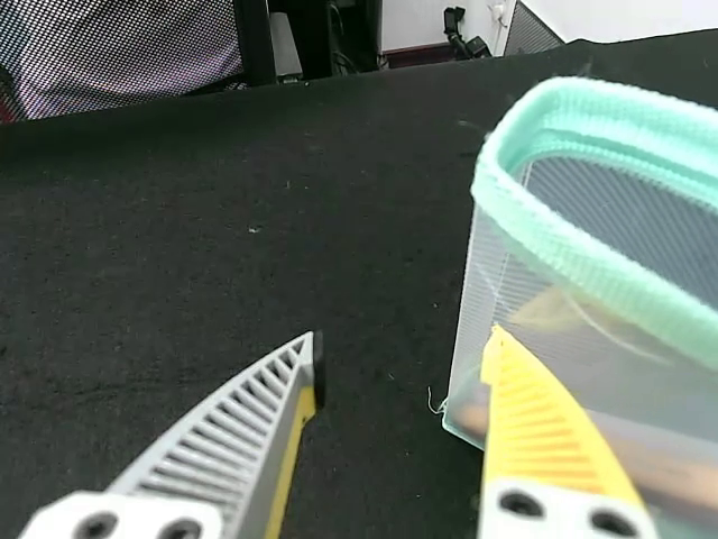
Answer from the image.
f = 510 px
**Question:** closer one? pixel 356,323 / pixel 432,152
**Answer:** Pixel 356,323.

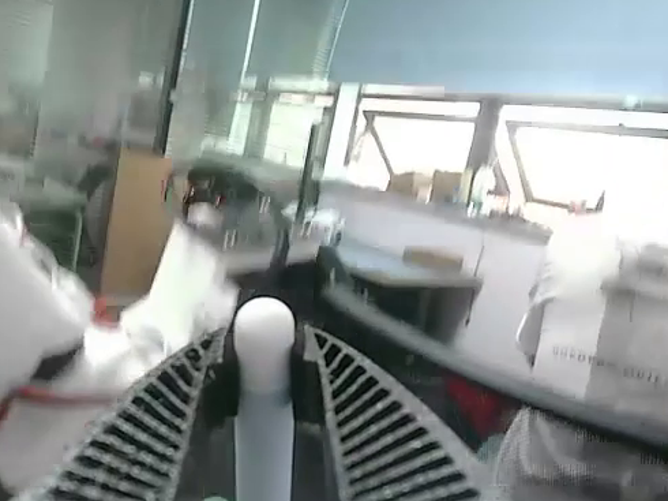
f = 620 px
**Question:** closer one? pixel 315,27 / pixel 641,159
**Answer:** Pixel 641,159.

